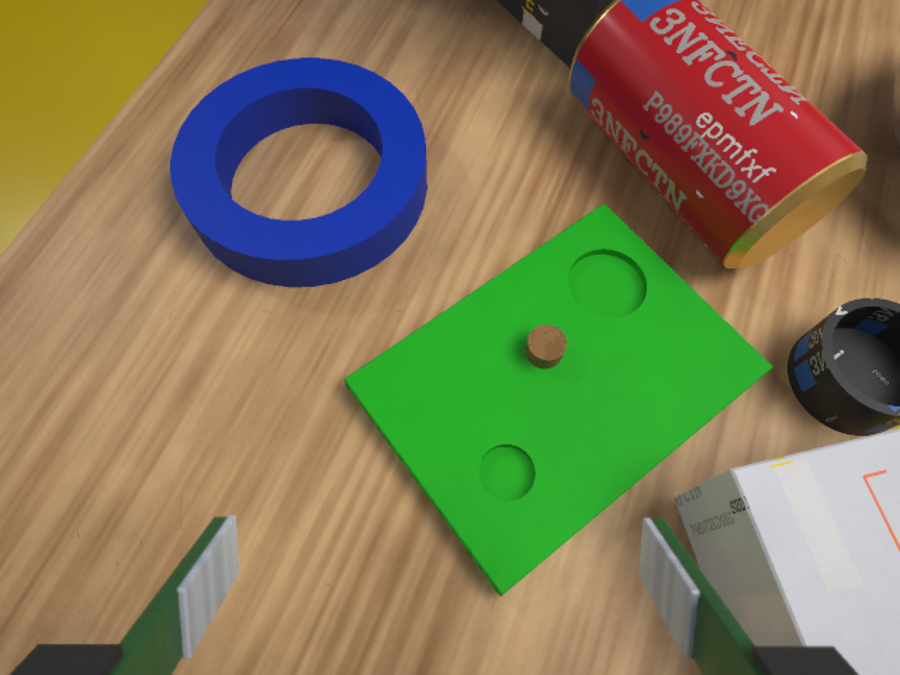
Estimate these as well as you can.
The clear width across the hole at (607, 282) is 0.034 m.
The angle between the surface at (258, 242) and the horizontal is 0 deg.
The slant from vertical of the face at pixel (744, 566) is 0 deg.
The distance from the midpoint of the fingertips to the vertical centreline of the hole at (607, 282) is 0.138 m.
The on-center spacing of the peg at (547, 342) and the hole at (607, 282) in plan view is 0.044 m.
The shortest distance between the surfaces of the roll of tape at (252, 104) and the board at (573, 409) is 0.042 m.
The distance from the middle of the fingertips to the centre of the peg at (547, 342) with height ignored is 0.095 m.
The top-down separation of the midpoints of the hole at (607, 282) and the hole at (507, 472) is 0.095 m.
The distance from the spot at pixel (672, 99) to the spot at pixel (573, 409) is 0.134 m.
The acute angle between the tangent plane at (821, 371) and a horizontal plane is 89 deg.
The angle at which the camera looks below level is 66 deg.
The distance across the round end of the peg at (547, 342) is 0.016 m.
